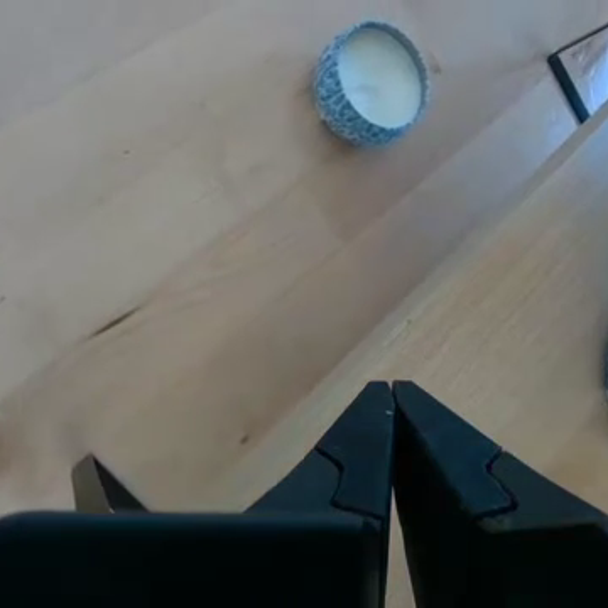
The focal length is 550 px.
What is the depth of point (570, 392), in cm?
19.1
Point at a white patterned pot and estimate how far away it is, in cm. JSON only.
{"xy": [370, 86], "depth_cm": 29.4}
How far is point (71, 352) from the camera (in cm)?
25.3
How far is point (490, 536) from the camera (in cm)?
5.3
